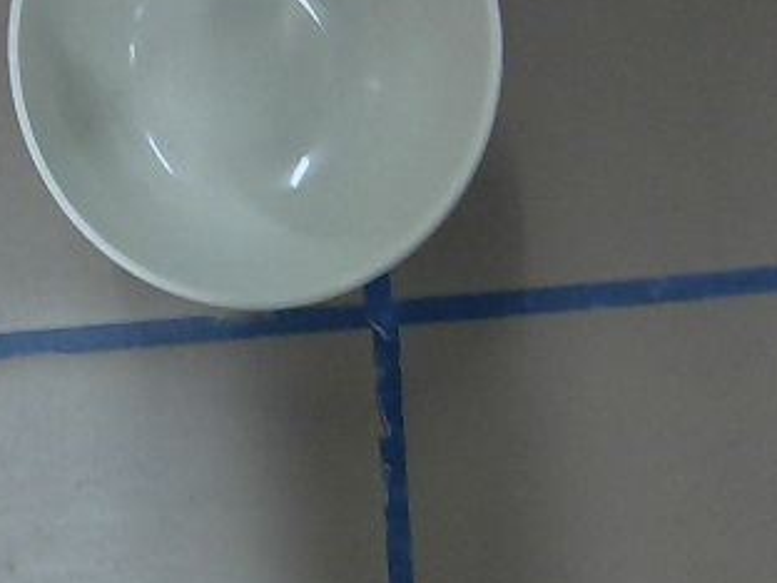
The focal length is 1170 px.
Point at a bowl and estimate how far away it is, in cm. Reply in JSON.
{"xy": [255, 33], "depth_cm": 41.9}
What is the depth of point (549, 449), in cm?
45.9
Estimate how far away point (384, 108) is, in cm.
42.0
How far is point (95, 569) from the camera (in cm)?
46.7
